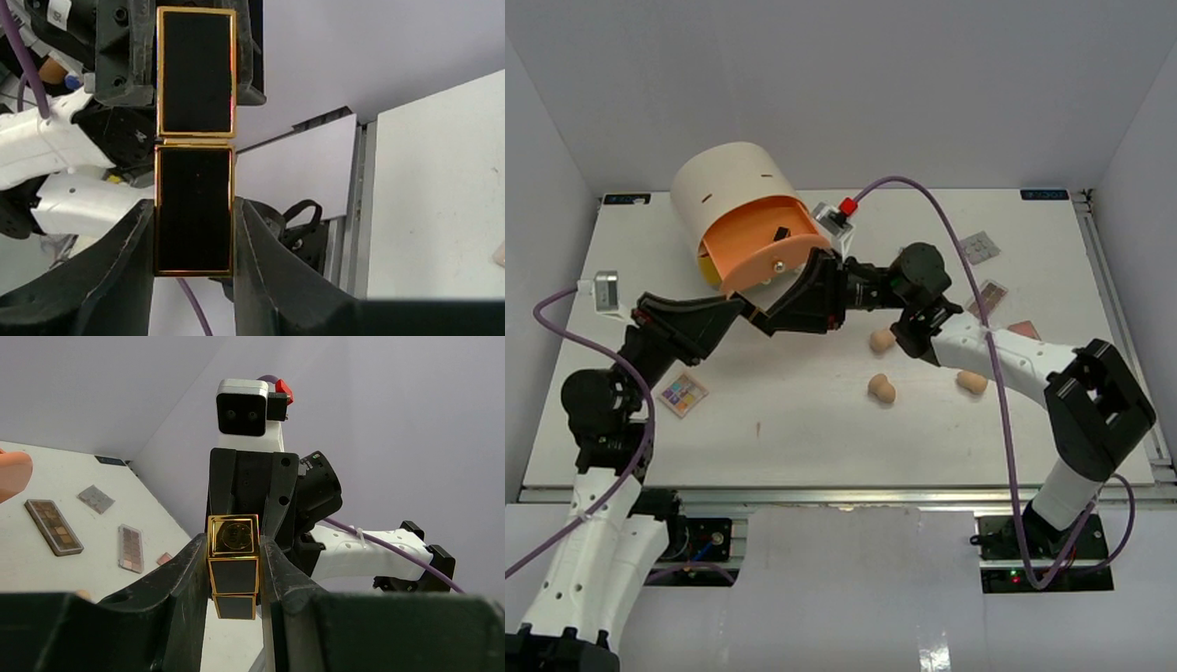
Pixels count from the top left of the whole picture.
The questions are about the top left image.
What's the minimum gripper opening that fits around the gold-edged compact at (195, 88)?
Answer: Just about 0.020 m.
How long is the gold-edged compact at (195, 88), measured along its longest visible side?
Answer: Estimated 0.075 m.
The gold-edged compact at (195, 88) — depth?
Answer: Its depth is about 0.136 m.
